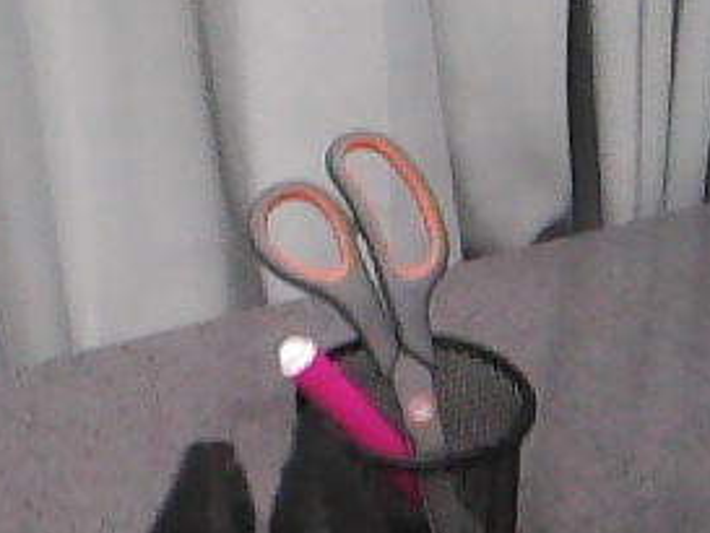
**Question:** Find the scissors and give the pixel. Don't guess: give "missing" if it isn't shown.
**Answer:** (x=362, y=248)

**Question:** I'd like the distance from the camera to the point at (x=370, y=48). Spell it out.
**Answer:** twenty-seven inches

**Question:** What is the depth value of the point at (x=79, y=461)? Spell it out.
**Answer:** twenty-four inches

